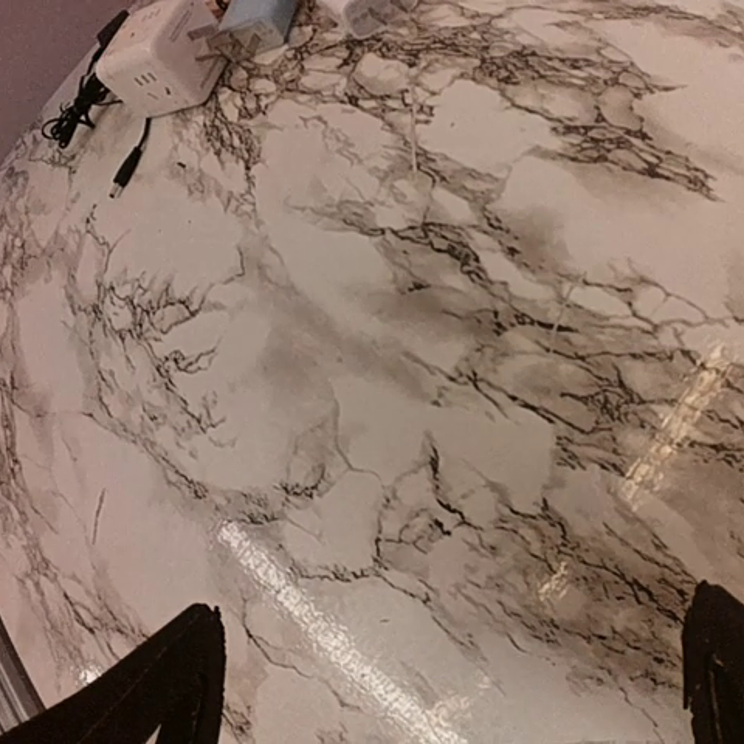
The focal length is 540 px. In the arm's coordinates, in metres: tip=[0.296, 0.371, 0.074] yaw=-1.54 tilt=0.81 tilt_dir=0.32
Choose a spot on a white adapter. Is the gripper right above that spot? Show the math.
White adapter: pixel (160, 65)
Spot straight below the gripper: (507, 600)
Gap right in the picture ≈ -0.166 m
Gap up in the picture ≈ 0.252 m
Picture right, in the arm's axes = (cos(yaw), sin(yaw)) = (cos(-1.54), sin(-1.54)) = (0.031, -1.000)
Picture up, in the arm's axes = (-sin(yaw), cos(yaw)) = (1.000, 0.031)
Move = gap right × picture right + gap up × picture up = -0.166 × (0.031, -1.000) + 0.252 × (1.000, 0.031) = (0.247, 0.174) m
New position = tip + move = (0.296, 0.371) + (0.247, 0.174) = (0.543, 0.545) m
Length of the move = √(0.247² + 0.174²) = 0.302 m
Lined up (within 0.02 m)? 0.302 ≥ 0.02, so no
